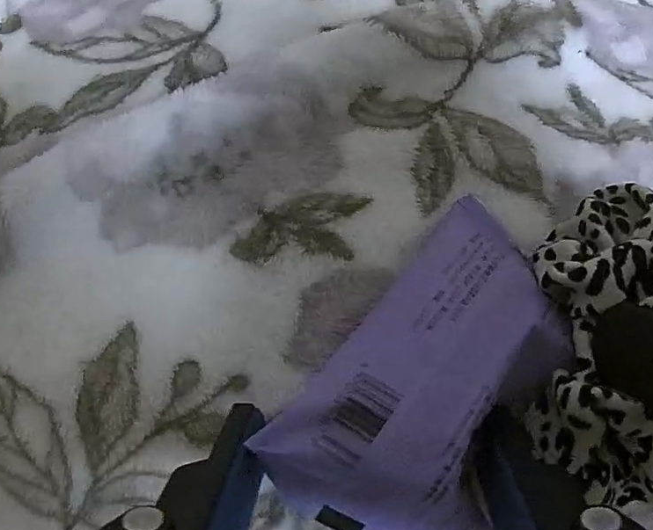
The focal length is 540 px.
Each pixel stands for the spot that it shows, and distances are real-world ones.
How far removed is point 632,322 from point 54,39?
198 mm

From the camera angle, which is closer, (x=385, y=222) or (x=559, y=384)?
(x=559, y=384)

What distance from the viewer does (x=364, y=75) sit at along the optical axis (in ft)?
0.528

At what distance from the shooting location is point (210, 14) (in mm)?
171

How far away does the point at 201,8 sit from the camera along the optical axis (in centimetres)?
17.1

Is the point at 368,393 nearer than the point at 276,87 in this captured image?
Yes

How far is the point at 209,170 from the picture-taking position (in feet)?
0.486

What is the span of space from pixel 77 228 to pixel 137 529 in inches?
3.51

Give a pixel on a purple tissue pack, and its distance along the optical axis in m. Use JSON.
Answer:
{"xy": [421, 407], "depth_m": 0.104}

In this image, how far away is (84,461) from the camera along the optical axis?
0.392 feet

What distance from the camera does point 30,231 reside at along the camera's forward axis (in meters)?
0.132

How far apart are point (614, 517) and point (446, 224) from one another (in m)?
0.086

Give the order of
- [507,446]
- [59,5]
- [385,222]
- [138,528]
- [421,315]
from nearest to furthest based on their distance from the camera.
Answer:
[138,528]
[507,446]
[421,315]
[385,222]
[59,5]

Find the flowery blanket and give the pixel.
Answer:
[105, 117]

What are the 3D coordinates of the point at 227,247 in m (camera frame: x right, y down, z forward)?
(-0.026, -0.005, 0.142)

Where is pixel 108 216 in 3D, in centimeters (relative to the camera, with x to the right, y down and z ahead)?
(-6.0, -1.3, 14.0)

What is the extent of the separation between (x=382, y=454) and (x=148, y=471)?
60 mm

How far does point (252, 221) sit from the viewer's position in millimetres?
145

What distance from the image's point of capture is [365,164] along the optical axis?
15.4 cm
